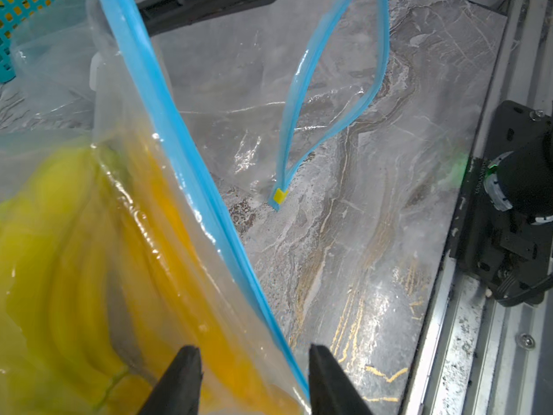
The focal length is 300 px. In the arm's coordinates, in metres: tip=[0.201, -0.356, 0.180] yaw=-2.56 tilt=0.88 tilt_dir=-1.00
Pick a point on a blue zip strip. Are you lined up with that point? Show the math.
Blue zip strip: at (383, 27)
Going straight down, the gripper lands at: (251, 345)
Offset right in the image ≈ 0.163 m
Offset up in the image ≈ 0.333 m
Image right, in the arm's axes = (cos(yaw), sin(yaw)) = (cos(-2.56), sin(-2.56)) = (-0.836, -0.549)
Image up, in the arm's axes = (-sin(yaw), cos(yaw)) = (0.549, -0.836)
Move = offset right × image right + offset up × image up = 0.163 × (-0.836, -0.549) + 0.333 × (0.549, -0.836) = (0.047, -0.368) m
Target = tip + move = (0.201, -0.356) + (0.047, -0.368) = (0.248, -0.724) m
Distance to move = √(0.047² + (-0.368)²) = 0.371 m
Lined up (within 0.02 m)? 0.371 ≥ 0.02, so no
